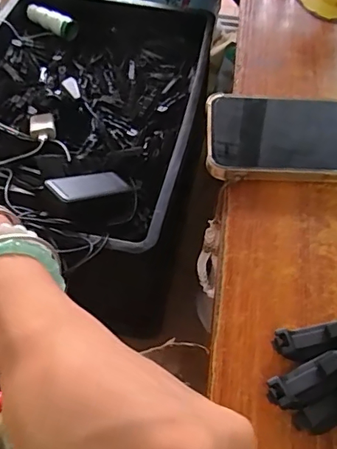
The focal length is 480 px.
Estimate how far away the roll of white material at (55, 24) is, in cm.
98.1
